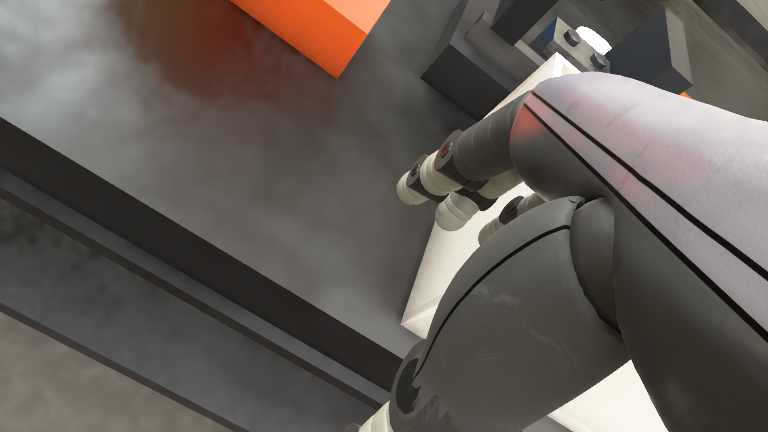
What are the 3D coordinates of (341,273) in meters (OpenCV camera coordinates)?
(-0.027, 0.036, 0.310)

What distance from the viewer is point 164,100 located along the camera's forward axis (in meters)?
0.301

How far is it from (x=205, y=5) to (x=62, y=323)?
58.8cm

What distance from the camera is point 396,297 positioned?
324mm

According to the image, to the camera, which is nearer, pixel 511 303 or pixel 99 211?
pixel 511 303

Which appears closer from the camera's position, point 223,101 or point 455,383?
point 455,383

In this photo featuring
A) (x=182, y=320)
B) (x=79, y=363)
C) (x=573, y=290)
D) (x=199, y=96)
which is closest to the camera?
(x=573, y=290)

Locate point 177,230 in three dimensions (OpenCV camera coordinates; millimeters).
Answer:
(-117, 8, 276)

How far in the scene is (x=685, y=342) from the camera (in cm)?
5.3

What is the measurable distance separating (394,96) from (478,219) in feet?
0.527

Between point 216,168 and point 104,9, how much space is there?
0.126m

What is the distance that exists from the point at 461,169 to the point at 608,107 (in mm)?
71

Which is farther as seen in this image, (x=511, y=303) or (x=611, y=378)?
(x=611, y=378)

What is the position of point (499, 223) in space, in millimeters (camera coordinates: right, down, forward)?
(48, 3, 203)

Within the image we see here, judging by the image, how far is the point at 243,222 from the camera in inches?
11.48

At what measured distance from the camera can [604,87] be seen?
9.7cm

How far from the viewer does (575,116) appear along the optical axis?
93 millimetres

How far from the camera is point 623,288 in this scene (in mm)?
64

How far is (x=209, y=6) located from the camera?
0.355 m

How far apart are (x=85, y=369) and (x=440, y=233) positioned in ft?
2.924

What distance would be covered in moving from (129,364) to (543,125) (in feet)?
2.619

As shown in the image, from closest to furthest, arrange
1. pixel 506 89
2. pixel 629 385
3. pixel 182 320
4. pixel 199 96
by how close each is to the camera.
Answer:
pixel 629 385 < pixel 199 96 < pixel 506 89 < pixel 182 320

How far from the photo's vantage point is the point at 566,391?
80mm
